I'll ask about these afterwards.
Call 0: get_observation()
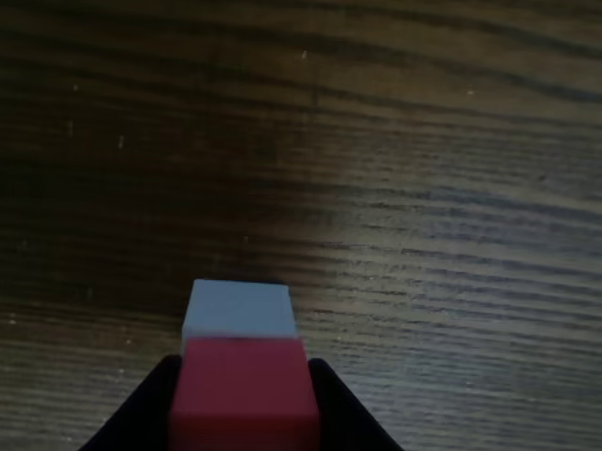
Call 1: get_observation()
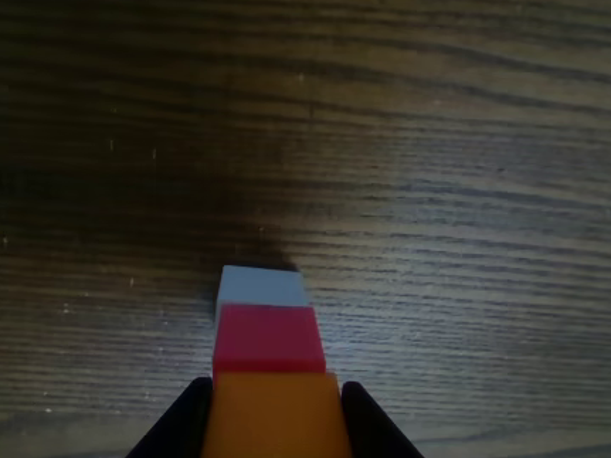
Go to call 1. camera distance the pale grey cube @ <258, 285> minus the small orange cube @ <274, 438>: 5.8 cm
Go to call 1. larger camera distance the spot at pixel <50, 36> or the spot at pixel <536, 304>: The spot at pixel <536, 304>
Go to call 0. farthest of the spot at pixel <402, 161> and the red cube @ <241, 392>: The spot at pixel <402, 161>
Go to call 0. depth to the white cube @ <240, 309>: 10.8 cm
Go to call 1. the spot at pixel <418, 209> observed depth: 15.2 cm
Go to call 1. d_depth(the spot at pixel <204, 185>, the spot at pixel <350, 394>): 5.3 cm
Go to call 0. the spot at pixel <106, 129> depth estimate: 10.5 cm
